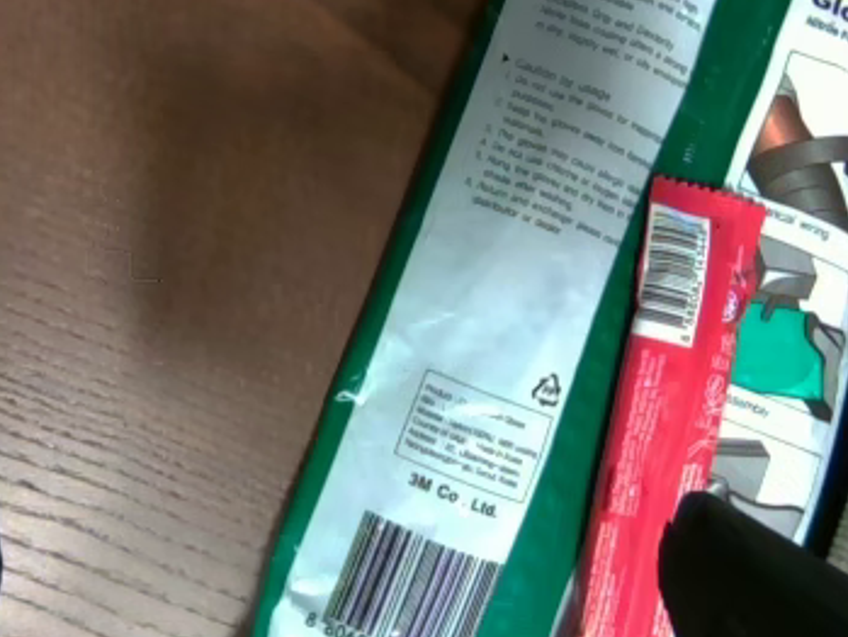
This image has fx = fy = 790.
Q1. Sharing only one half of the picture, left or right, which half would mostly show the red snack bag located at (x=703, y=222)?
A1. Right.

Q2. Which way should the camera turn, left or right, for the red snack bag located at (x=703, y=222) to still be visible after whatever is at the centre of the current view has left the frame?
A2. Right.

